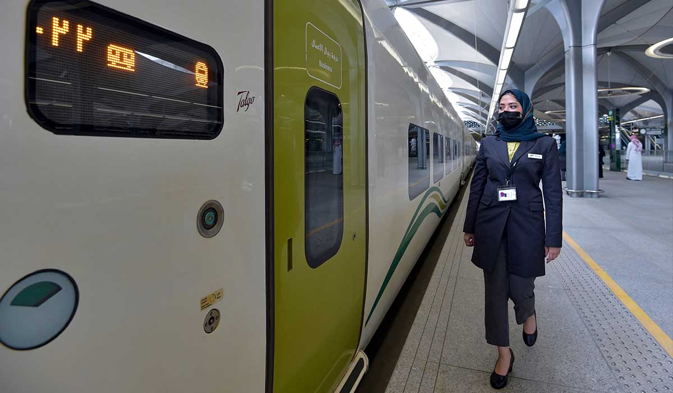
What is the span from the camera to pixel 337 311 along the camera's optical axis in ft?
6.22

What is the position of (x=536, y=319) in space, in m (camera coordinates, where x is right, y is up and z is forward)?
(1.73, -1.06, 3.33)

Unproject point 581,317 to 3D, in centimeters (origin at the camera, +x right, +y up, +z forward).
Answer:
(210, -103, 330)

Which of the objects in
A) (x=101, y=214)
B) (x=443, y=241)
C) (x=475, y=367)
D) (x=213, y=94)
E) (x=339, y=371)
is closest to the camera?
(x=101, y=214)

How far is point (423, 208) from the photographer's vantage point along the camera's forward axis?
441 cm

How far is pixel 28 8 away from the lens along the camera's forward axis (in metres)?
0.68

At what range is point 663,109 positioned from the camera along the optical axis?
27.6 m

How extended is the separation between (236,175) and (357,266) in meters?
1.16

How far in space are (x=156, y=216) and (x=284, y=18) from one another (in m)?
0.89

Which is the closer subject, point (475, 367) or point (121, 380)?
point (121, 380)

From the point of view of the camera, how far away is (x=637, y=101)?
33.2 meters

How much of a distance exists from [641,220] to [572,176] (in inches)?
147

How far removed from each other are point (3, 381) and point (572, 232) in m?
7.40

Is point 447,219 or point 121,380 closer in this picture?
point 121,380

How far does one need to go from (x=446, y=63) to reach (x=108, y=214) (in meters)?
29.4

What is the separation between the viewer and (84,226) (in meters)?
0.76

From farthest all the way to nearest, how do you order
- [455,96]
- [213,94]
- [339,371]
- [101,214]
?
[455,96], [339,371], [213,94], [101,214]

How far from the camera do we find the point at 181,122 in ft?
3.25

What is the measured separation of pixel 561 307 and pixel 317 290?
9.44 ft

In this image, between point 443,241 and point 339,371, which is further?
point 443,241

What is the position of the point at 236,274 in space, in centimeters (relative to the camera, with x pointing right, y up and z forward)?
(-30, -23, 116)

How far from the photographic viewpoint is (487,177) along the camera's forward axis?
8.26ft

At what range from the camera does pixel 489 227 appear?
2.42 meters
